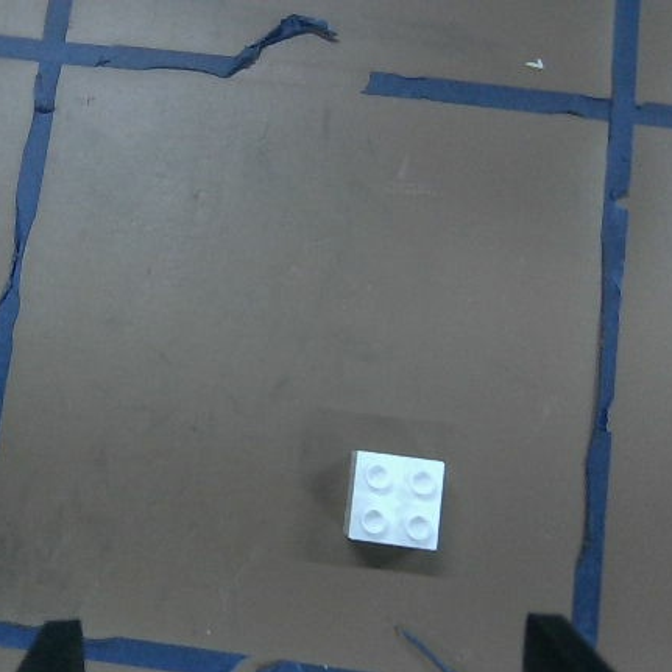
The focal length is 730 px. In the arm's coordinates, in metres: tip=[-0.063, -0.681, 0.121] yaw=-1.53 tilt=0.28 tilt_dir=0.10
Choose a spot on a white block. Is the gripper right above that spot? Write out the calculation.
White block: at (393, 499)
Spot straight below the gripper: (285, 577)
Error right in the image ≈ 0.039 m
Error up in the image ≈ 0.028 m
Image right, in the arm's axes = (cos(yaw), sin(yaw)) = (cos(-1.53), sin(-1.53)) = (0.041, -0.999)
Image up, in the arm's axes = (-sin(yaw), cos(yaw)) = (0.999, 0.041)
Move = error right · image right + error up · image up = 0.039 · (0.041, -0.999) + 0.028 · (0.999, 0.041) = (0.030, -0.038) m
Goal = tip + move = (-0.063, -0.681) + (0.030, -0.038) = (-0.033, -0.719) m
Length of the move = √(0.030² + (-0.038)²) = 0.048 m
Lined up (within 0.02 m)? 0.048 ≥ 0.02, so no
